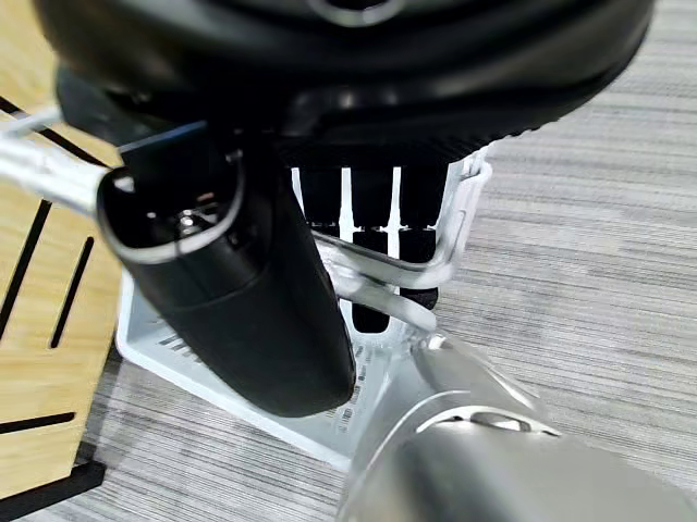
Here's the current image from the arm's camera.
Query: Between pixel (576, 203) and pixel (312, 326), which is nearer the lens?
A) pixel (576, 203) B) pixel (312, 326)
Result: B)
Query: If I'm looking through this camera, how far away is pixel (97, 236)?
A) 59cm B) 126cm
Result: A)
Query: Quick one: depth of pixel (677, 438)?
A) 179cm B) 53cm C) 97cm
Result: B)
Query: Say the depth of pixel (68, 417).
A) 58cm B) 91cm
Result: A)
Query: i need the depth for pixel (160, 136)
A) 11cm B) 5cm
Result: B)
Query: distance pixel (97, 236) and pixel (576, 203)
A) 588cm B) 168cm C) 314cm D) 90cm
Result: D)
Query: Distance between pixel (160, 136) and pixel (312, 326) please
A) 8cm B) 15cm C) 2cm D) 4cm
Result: D)
